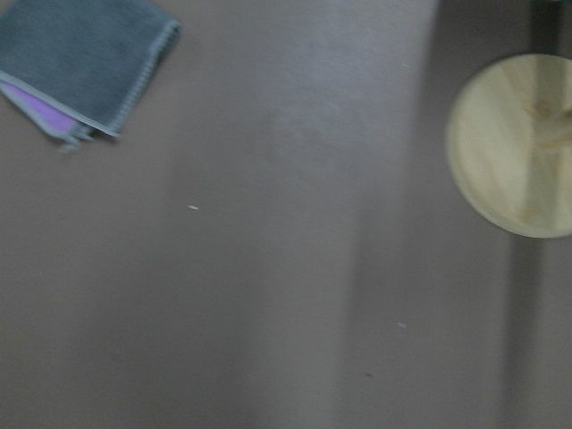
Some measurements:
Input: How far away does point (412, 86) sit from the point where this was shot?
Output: 33.8 cm
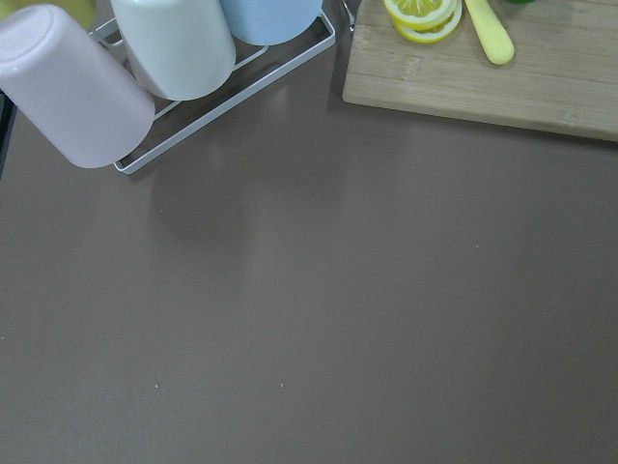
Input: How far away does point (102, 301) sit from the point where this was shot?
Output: 40.2 cm
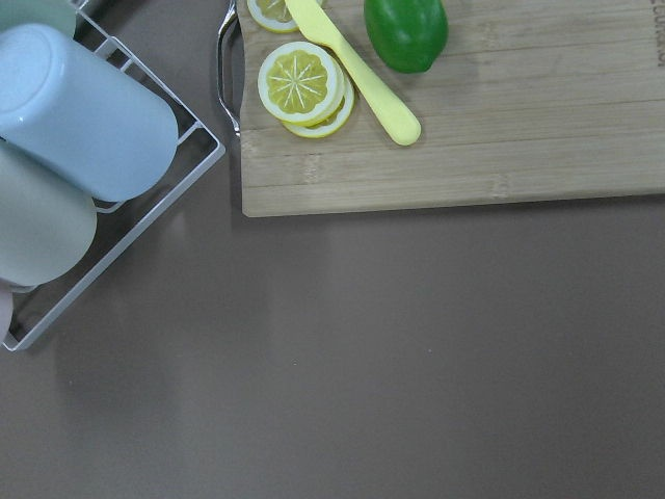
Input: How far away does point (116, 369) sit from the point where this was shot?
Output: 37.3 cm
